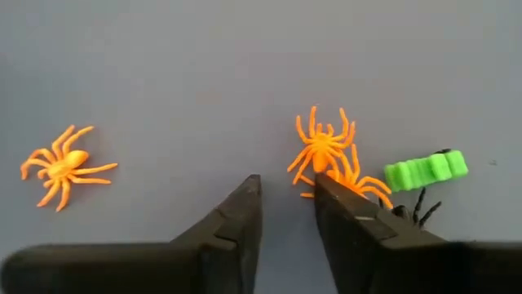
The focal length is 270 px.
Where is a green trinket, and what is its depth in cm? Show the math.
Position in the image: (425, 170)
Endpoints: (386, 180), (465, 161)
Span in pixels = sqrt((465 - 386)**2 + (180 - 161)**2) = 81 px
Real span ~ 3.0 cm
Distance from the camera = focal length * real span / span in pixels = 270 * 3.0 / 81 = 10.0 cm
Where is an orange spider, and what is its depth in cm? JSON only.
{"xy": [325, 147], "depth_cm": 10.5}
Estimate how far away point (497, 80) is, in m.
0.121
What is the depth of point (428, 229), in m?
0.104
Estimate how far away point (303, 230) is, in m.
0.100
